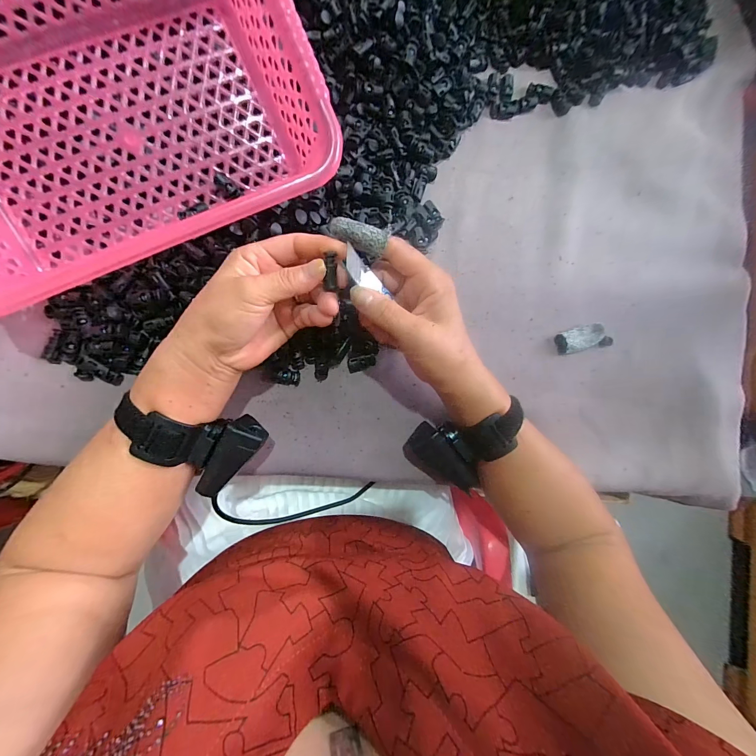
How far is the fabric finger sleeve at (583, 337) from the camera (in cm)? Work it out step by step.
Edge pixels: (556, 350), (612, 338)
Physical span: about 6.5 cm
Span in the image = sqrt((612 - 556)^2 + (350 - 338)^2) = 57 px
Focal length: about 340 px
Depth = focal length * physical span / span in the image = 340 * 6.5 / 57 = 38.8 cm
